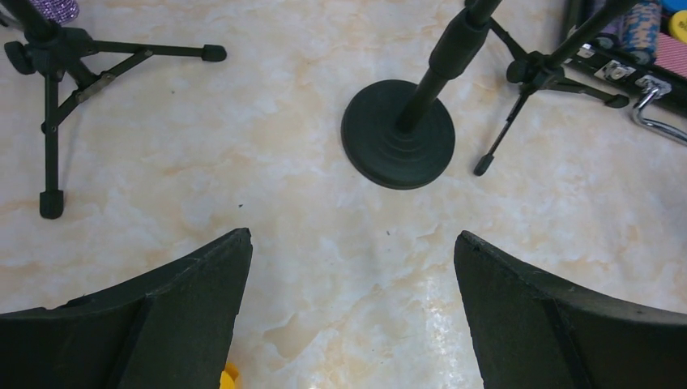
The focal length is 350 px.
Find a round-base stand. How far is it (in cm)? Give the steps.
Location: (402, 160)
Edge pixels: (350, 103), (446, 167)
Span in pixels = sqrt((446 - 350)^2 + (167 - 103)^2) = 115 px
True span: about 10.6 cm
Depth = focal length * true span / span in pixels = 350 * 10.6 / 115 = 32.3 cm
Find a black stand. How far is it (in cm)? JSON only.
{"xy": [56, 49], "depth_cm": 23.7}
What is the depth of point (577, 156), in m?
0.368
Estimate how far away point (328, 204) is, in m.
0.308
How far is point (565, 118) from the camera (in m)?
0.380
